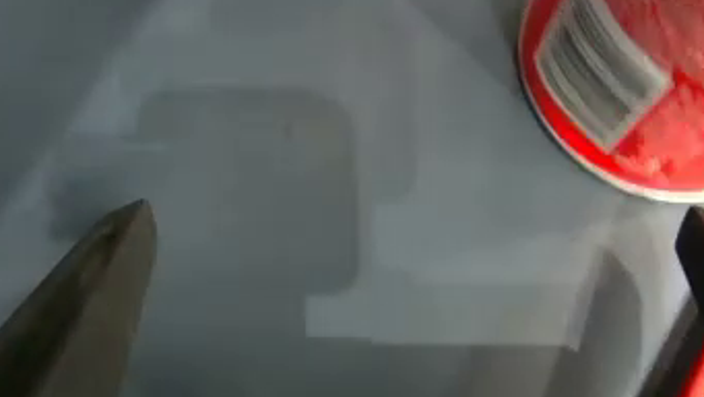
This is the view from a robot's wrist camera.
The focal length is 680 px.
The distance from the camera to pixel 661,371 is 135 millimeters.
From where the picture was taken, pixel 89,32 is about 164 millimeters away.
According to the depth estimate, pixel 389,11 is 161 millimeters from the camera.
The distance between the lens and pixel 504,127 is 150 millimeters.
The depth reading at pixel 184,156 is 154 millimeters.
